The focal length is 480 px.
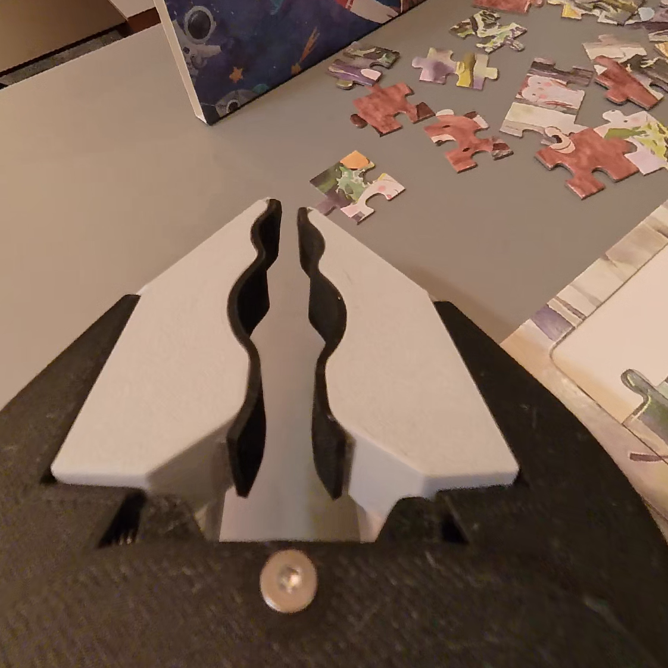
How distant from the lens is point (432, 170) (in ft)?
0.74

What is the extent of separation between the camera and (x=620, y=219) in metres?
0.21

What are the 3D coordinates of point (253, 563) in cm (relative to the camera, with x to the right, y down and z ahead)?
(-0.9, 2.4, 5.6)

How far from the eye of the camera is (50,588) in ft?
0.17

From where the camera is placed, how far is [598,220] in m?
0.21

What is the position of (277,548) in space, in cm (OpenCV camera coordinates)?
(-0.7, 2.3, 5.8)

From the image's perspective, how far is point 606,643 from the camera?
0.05 meters

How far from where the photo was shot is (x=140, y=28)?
0.29m

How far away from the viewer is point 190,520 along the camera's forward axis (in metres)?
0.06

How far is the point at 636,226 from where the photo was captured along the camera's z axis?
0.693ft

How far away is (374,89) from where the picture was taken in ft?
0.82
